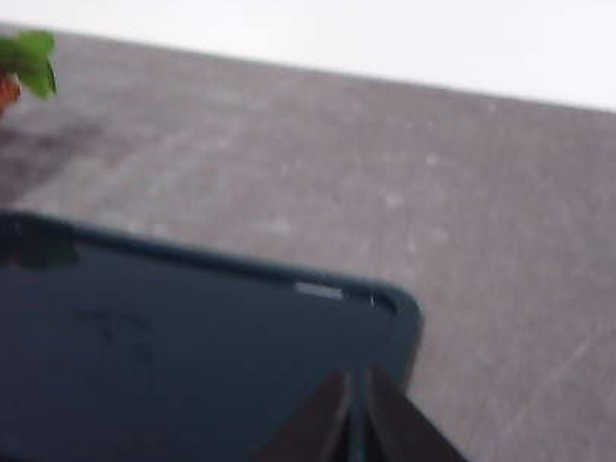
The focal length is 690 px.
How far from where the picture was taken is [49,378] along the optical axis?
0.32 metres

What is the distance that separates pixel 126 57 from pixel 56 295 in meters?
0.44

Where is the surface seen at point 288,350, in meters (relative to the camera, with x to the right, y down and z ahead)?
(-0.009, 0.058, 0.335)

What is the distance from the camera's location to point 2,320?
1.154 feet

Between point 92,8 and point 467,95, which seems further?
point 92,8

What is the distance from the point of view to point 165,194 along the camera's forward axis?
480 mm

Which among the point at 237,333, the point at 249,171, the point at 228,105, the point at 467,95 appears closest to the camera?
the point at 237,333

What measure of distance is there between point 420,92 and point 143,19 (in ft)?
1.07

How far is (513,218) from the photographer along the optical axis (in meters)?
0.47

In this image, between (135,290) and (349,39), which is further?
(349,39)

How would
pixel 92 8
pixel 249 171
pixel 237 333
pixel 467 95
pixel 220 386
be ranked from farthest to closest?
pixel 92 8
pixel 467 95
pixel 249 171
pixel 237 333
pixel 220 386

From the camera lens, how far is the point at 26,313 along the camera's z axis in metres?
0.36

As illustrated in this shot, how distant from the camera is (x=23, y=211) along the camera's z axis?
452 millimetres

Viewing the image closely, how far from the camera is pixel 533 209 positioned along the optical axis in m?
0.48

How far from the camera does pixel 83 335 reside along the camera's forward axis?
342 mm

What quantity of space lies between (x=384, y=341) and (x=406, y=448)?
0.26m

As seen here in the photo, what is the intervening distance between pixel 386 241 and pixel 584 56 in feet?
1.18

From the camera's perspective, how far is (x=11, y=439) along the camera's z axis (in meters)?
0.28

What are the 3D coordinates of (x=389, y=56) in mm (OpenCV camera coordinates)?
(85, -184, 719)

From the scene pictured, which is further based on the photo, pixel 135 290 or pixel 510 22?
pixel 510 22

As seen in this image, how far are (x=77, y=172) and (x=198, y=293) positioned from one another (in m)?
0.18

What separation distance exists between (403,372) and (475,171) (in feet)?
0.85

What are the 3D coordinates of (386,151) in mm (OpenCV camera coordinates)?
(64, -66, 563)
